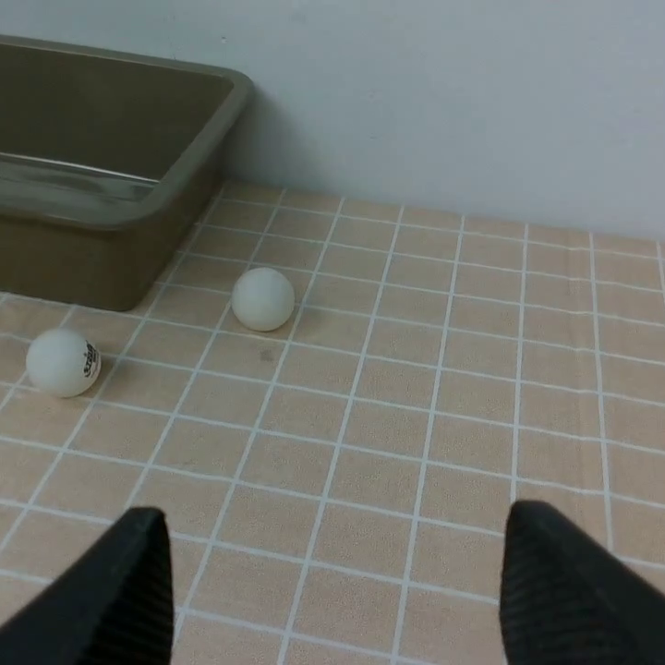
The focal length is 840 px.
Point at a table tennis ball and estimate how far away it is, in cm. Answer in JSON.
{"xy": [61, 354], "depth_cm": 46.2}
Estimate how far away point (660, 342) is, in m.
0.539
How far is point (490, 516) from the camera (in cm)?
42.9
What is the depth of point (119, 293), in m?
0.528
